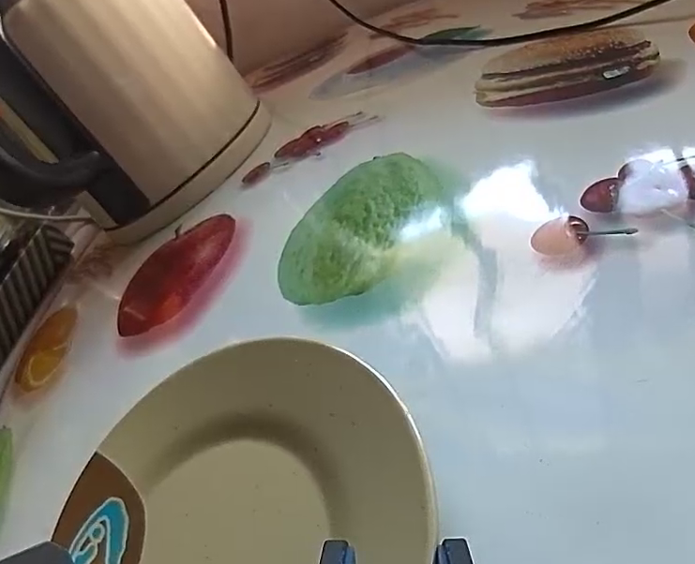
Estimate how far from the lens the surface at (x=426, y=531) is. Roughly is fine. 11 centimetres
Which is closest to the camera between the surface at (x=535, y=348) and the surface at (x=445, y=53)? The surface at (x=535, y=348)
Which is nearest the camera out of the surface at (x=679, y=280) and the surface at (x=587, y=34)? The surface at (x=679, y=280)
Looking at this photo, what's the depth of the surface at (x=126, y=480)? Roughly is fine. 18 centimetres
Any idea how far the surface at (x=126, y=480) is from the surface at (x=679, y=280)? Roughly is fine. 19 centimetres
